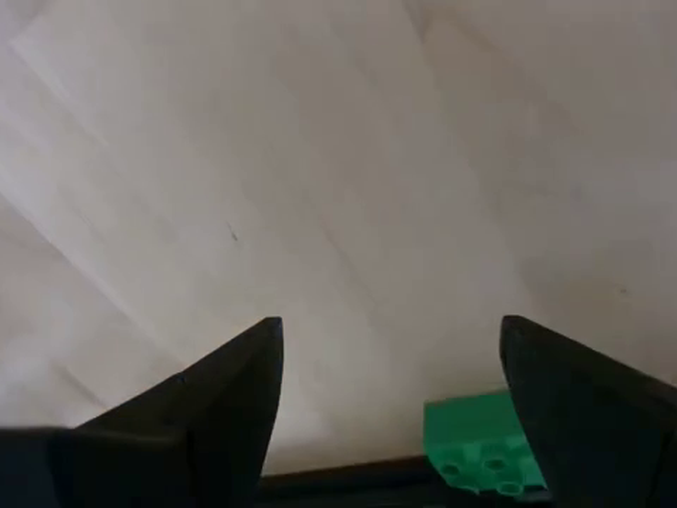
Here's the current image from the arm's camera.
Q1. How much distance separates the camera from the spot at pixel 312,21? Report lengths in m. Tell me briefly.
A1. Maybe 0.099 m.

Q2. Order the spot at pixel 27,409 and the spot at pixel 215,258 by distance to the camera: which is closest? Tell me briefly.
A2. The spot at pixel 215,258 is closer to the camera.

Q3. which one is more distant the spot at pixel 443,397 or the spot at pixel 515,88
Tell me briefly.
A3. I think the spot at pixel 443,397.

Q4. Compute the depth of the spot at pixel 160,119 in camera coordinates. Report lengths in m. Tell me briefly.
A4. Maybe 0.120 m.

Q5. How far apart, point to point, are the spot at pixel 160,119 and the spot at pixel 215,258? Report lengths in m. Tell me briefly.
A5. Estimated: 0.046 m.

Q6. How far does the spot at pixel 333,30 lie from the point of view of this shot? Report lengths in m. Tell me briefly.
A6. 0.099 m or so.

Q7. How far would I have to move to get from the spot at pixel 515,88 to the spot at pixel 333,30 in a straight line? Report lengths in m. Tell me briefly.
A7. The distance is about 0.042 m.

